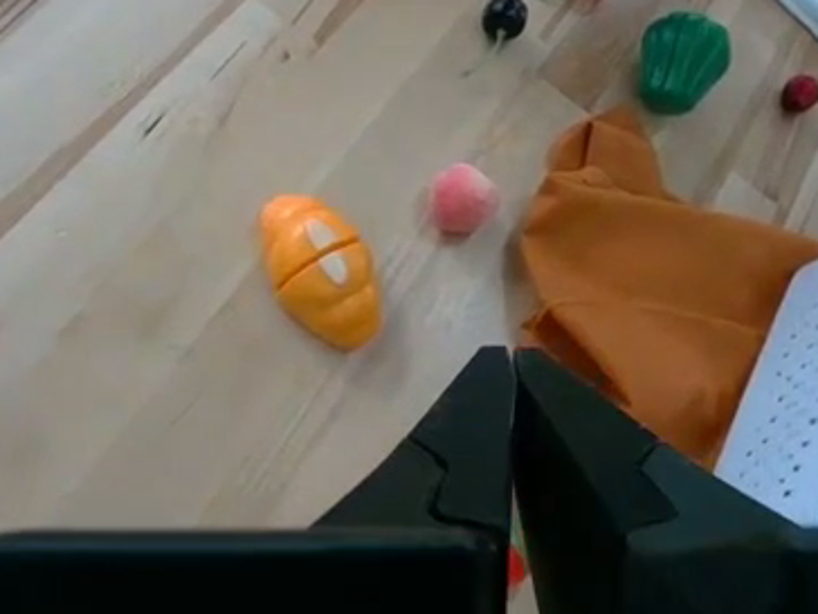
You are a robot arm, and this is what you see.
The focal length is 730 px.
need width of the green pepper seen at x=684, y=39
4.7cm
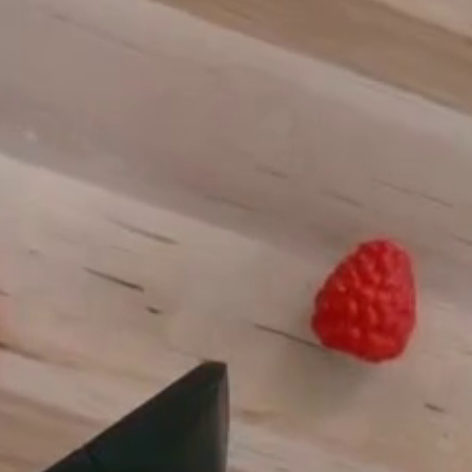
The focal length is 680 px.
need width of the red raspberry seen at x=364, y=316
2.2cm
